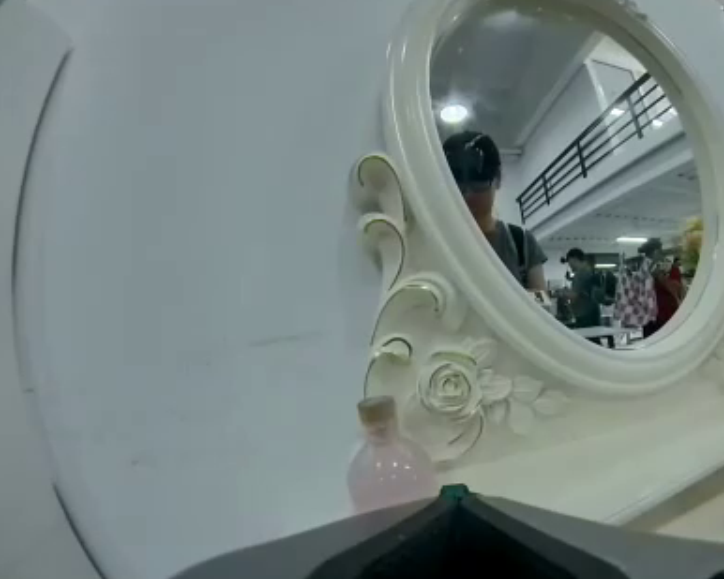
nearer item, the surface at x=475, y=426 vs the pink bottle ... pink bottle
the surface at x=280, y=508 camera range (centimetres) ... 29.9
